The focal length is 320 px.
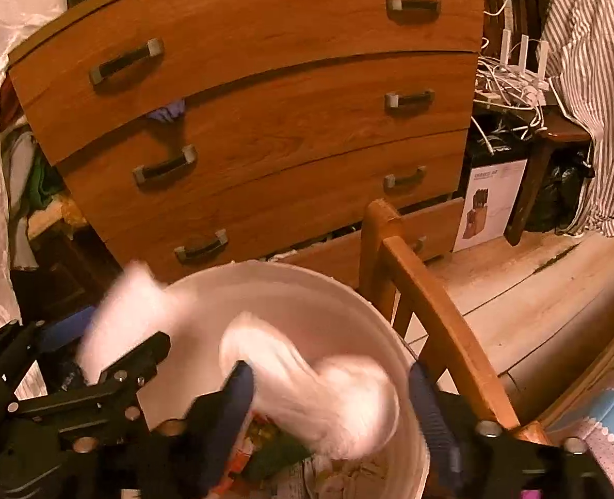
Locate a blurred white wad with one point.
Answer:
[326,397]

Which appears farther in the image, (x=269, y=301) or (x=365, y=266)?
(x=365, y=266)

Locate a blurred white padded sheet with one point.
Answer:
(125,315)

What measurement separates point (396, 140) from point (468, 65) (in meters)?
0.219

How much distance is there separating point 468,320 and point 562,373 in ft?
1.013

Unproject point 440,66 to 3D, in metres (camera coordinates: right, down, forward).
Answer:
(0.228, -0.339, 0.467)

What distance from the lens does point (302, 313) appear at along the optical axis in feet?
0.798

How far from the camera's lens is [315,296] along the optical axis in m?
0.231

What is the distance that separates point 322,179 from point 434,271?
18.32 inches

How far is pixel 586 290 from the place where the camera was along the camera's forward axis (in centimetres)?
70.5

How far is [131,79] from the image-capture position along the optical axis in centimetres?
33.1

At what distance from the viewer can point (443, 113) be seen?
54.2 centimetres

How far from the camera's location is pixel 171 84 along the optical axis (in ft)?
1.187

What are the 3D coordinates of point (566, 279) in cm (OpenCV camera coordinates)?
(80.7, 6.8, 74.7)

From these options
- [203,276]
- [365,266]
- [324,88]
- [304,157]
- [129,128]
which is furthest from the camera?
[304,157]

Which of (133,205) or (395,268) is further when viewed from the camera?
(133,205)

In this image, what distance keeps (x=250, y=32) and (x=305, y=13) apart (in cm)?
8.0

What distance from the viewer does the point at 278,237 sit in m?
0.627

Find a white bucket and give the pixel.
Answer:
(280, 273)

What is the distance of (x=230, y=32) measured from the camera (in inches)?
13.39
